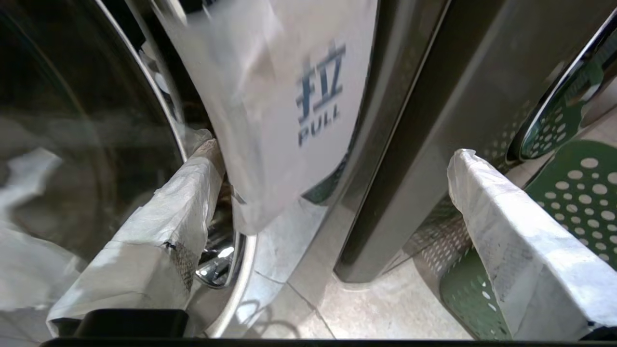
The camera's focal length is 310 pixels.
From where this photo was taken, how far away is point x=444, y=154, in inches? Return JSON. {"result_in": 10.9}
Pick the nearer of point x=508, y=150 and point x=408, y=280. Return JSON. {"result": "point x=508, y=150"}
Please tell me the depth of point x=395, y=302 as seen from the camera. Answer in inches. Return JSON. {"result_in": 25.1}
distance from camera to point x=462, y=20, in inches? Return JSON. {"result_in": 6.9}
is point x=357, y=234 nearer to camera compared to point x=418, y=63
Return JSON. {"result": false}
